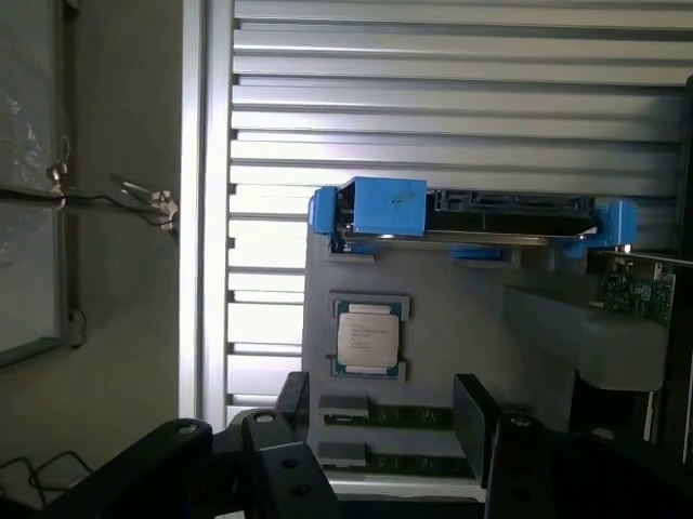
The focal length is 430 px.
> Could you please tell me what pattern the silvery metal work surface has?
Parallel horizontal grooves
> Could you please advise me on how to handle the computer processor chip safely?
Hold it gently by its edges and avoid touching the contacts on its underside.
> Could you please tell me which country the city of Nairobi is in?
Kenya
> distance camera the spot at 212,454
Close to 9.4 cm.
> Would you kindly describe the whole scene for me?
The view looks down on a grooved metal work surface with computer parts resting in grey fixtures. There is a square chip, two green circuit sticks and a larger component with bright blue parts, while black gripper fingers reach in from the bottom. To the left, beyond the edge of the surface, are a plain floor and some dark cables.
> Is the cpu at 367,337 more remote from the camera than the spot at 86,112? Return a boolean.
false
